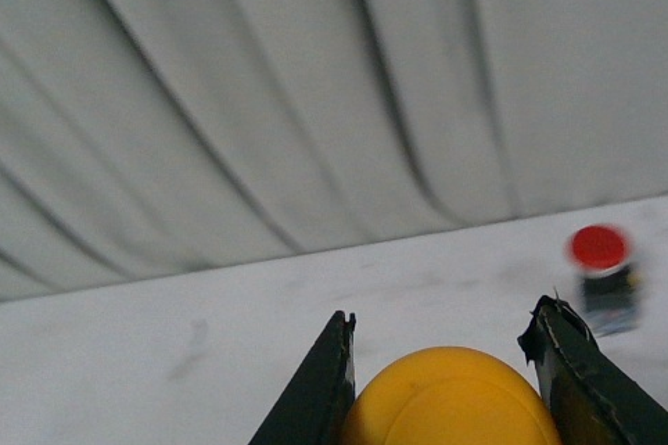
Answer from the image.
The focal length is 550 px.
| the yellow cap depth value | 3 in |
